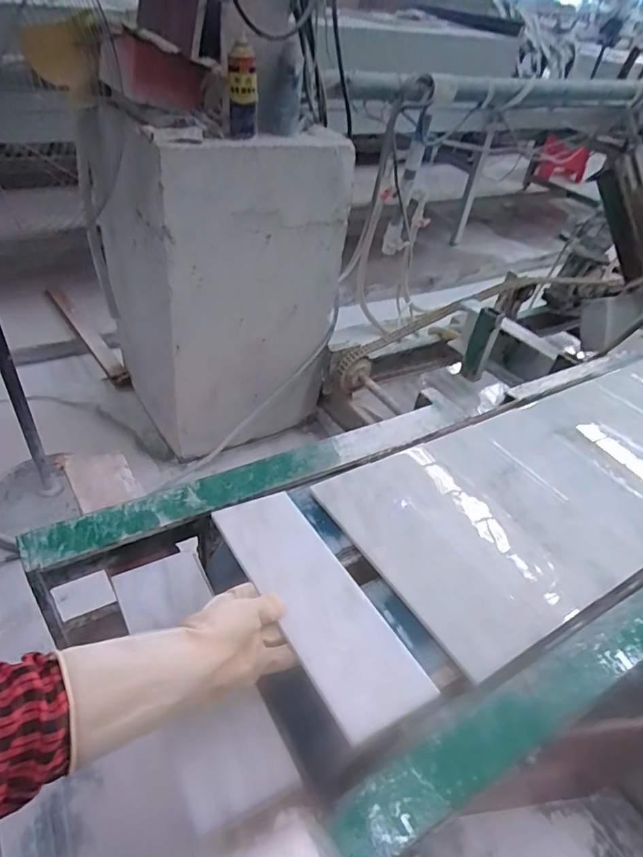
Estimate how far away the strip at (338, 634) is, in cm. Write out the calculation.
Endpoints: (257, 499), (396, 722)
Actual span ≈ 28.7 cm
Span in pixels = √((396 − 257)² + (722 − 499)²) = 263 px
Focal length ≈ 510 px
Distance = focal length × actual span ÷ span in pixels = 510 × 28.7 ÷ 263 = 55.7 cm
